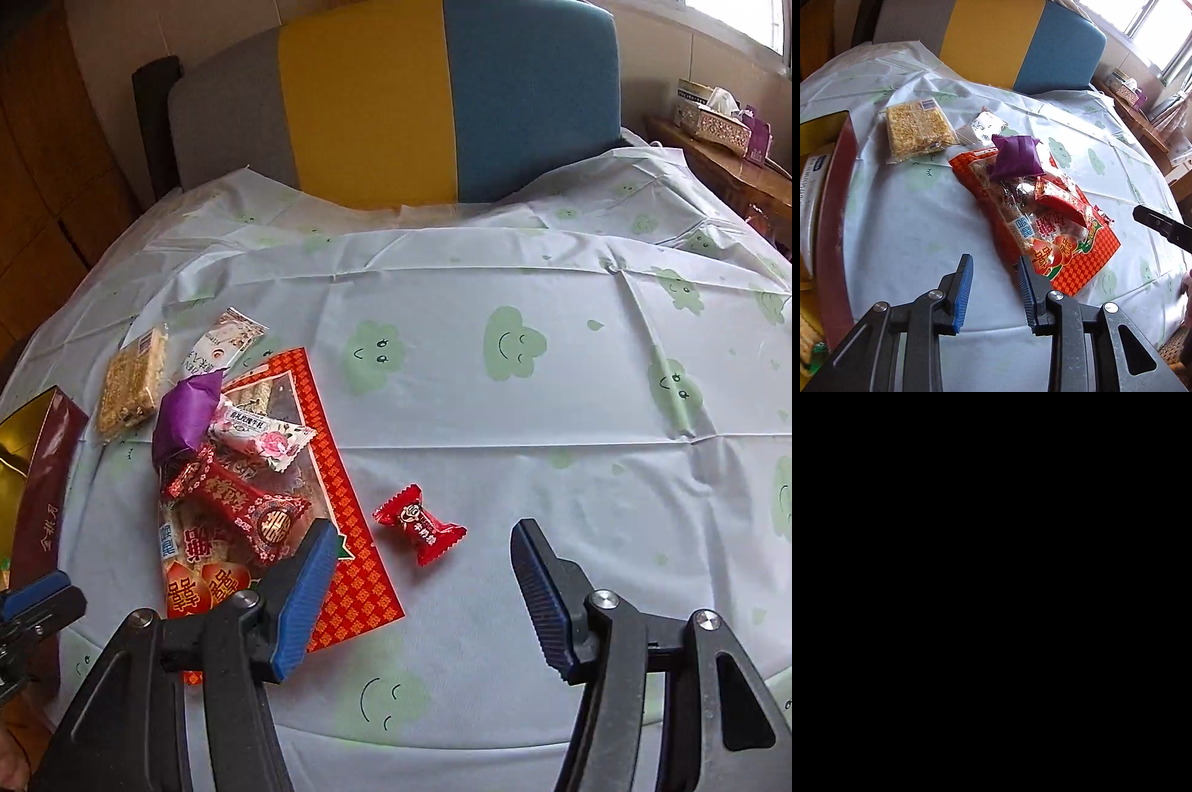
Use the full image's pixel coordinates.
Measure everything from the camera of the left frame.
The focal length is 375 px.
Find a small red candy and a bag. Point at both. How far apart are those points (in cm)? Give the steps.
Small red candy: at (420, 523), depth ~ 18.1 cm
Bag: at (358, 585), depth ~ 15.4 cm
Difference in the image plane ~ 3.5 cm
Depth difference = 18.1 - 15.4 = 2.7 cm
Straight-line distance = sqrt(difference in the image plane**2 + depth difference**2) = sqrt(3.5**2 + 2.7**2) = 4.4 cm
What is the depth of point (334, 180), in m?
0.712
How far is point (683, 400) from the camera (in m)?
0.212
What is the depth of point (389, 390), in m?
0.241
